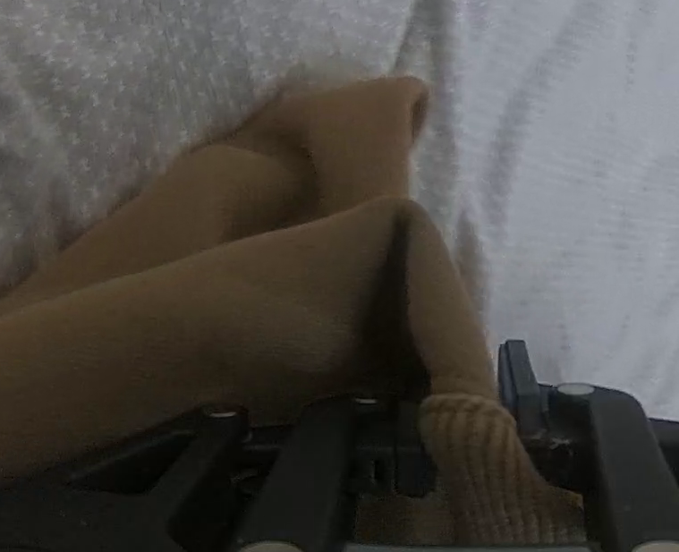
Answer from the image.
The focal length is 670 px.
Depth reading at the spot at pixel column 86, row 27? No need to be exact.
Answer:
166mm
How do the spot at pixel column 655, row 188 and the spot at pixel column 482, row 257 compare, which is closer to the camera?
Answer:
the spot at pixel column 482, row 257
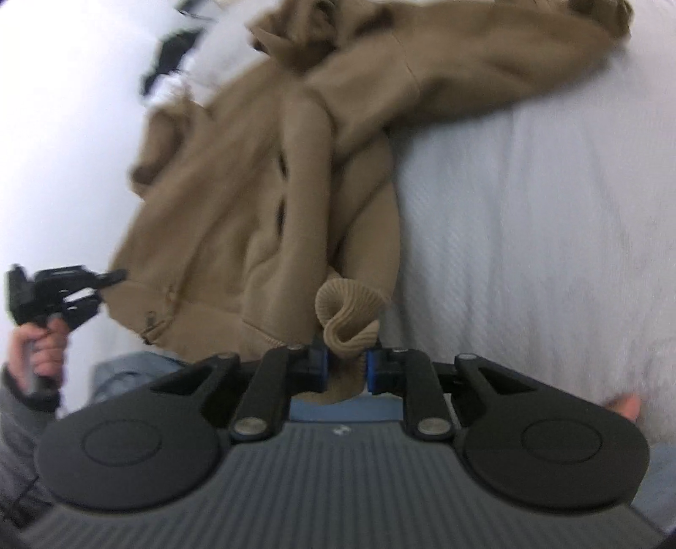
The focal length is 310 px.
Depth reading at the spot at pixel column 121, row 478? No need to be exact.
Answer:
36mm
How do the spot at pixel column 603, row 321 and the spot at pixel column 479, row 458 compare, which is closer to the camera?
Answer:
the spot at pixel column 479, row 458
